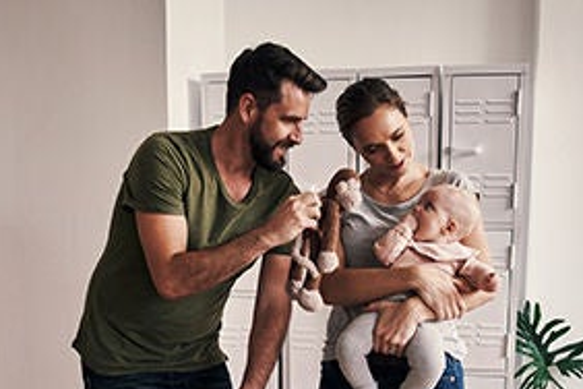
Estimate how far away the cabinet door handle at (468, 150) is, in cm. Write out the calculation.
Edges: (449, 152), (483, 150)
True span ≈ 11.4 cm
Span in the image = √((483 - 449)² + (152 - 150)²) = 34 px
Focal length ≈ 800 px
Distance from the camera = focal length × true span / span in the image = 800 × 11.4 / 34 = 268.2 cm
